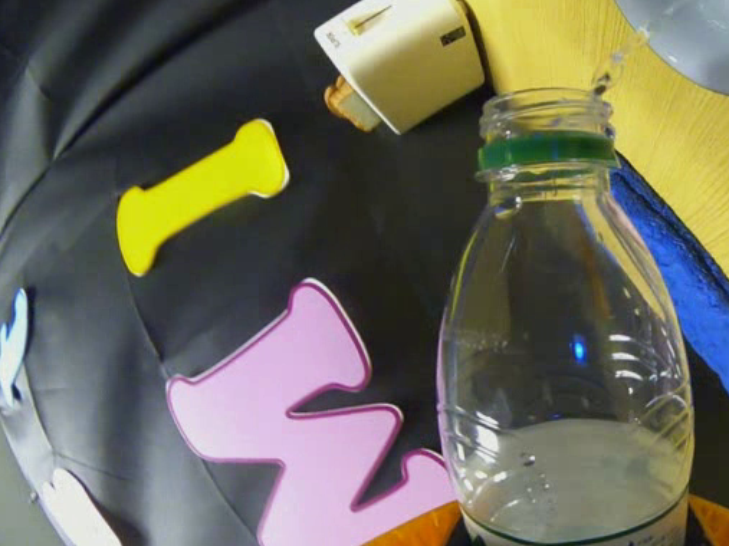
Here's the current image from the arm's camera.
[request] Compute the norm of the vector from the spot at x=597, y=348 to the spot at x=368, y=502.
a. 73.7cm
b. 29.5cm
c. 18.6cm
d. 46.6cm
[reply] d
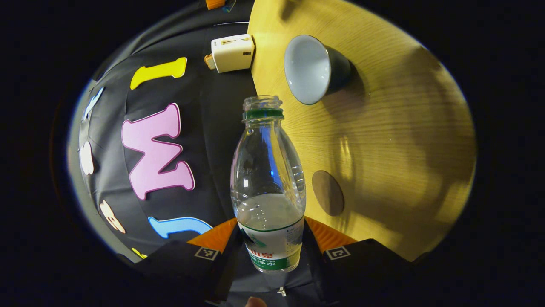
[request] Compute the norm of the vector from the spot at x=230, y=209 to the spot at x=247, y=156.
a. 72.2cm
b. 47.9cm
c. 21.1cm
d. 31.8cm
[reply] b
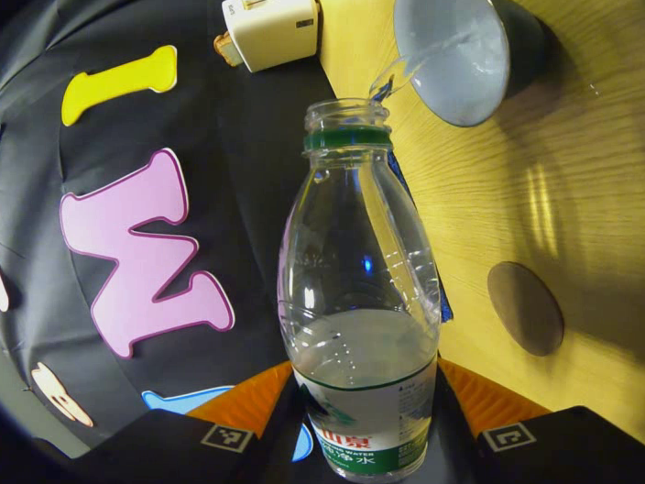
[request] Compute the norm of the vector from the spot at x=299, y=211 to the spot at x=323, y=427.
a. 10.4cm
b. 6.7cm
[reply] a
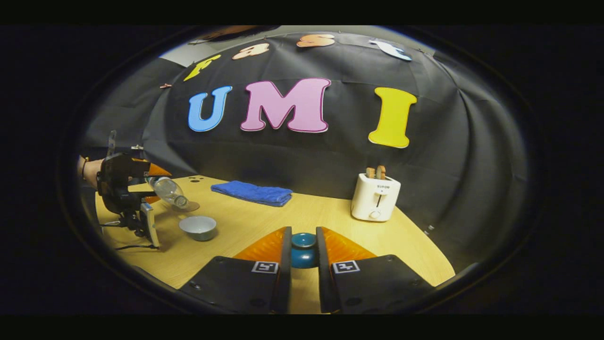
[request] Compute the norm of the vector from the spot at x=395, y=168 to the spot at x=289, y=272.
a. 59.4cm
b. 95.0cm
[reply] a
